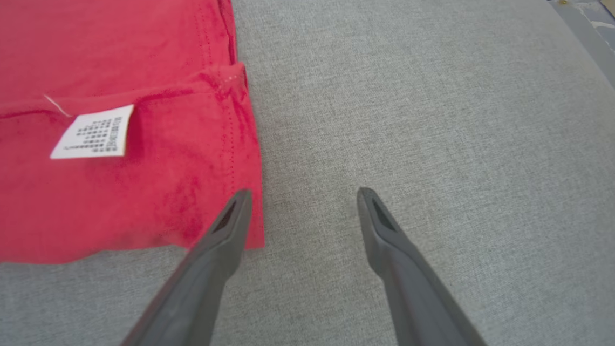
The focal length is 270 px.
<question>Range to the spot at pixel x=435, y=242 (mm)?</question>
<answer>133 mm.</answer>
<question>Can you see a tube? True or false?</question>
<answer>False.</answer>
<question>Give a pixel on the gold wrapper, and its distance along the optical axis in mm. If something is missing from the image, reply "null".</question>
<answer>null</answer>
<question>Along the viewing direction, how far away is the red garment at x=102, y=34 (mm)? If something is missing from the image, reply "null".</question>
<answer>162 mm.</answer>
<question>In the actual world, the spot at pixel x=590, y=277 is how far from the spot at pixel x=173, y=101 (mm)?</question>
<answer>247 mm.</answer>
